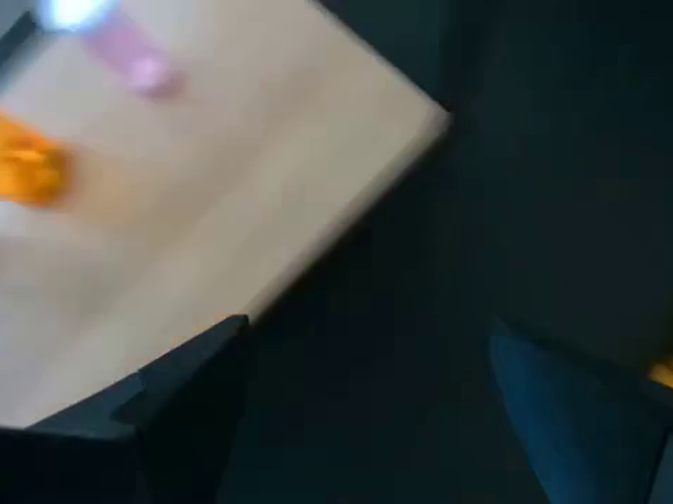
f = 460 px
The gripper is lined up with the orange pill bottle at (7,154) once it moves 15.6 cm to the left and 2.9 cm up.
The orange pill bottle at (7,154) lies ahead of the gripper tips, along the gripper axis, by 10.8 cm.
